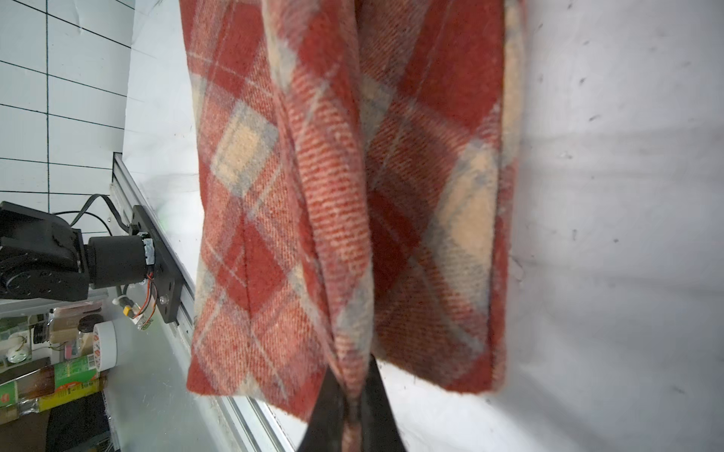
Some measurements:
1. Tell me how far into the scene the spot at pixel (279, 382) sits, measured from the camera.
About 4.9 inches
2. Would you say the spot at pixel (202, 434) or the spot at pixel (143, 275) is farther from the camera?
The spot at pixel (143, 275)
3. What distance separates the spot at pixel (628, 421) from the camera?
About 3.2 inches
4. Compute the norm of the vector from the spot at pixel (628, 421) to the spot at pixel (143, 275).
About 17.6 inches
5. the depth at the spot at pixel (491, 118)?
About 3.4 inches
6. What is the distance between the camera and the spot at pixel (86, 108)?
About 18.0 inches
